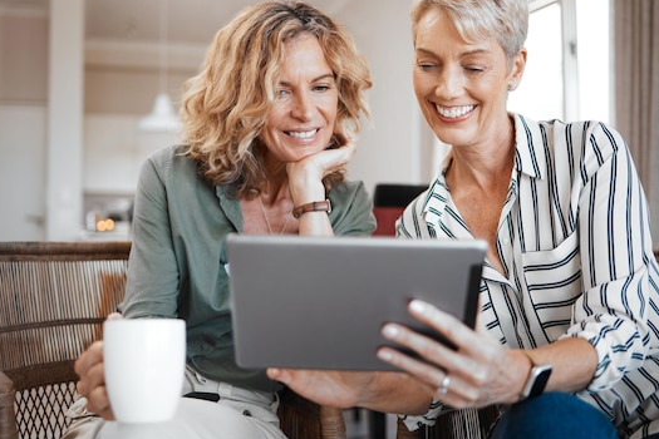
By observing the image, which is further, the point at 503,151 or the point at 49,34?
the point at 49,34

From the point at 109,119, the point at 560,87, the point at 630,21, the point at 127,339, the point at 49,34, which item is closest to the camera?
the point at 127,339

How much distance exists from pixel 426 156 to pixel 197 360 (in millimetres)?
3807

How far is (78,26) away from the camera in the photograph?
6.37 metres

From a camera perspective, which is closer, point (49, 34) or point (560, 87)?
point (560, 87)

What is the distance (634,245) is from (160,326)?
0.69 m

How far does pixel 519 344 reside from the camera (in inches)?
47.0

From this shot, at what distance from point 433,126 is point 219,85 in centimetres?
44

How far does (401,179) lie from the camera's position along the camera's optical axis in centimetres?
559

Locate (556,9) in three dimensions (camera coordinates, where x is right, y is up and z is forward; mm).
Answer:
(1251, 1158, 4165)

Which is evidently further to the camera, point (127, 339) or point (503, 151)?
point (503, 151)

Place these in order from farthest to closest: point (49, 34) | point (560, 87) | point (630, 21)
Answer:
point (49, 34) > point (560, 87) > point (630, 21)

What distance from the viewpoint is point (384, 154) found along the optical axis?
5.93 metres

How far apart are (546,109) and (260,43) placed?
3223mm

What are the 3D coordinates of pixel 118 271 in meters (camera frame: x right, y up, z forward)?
(-0.41, -0.10, 1.45)

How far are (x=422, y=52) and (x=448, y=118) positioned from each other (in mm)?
123

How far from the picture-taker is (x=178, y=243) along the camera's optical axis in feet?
4.39

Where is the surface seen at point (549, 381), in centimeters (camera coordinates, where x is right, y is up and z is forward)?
(26, -19, 91)

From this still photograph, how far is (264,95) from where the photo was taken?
1.39 m

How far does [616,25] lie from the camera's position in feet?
10.4

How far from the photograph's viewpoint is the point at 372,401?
1.06 m

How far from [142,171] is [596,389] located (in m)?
0.88

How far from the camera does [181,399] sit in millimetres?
1099
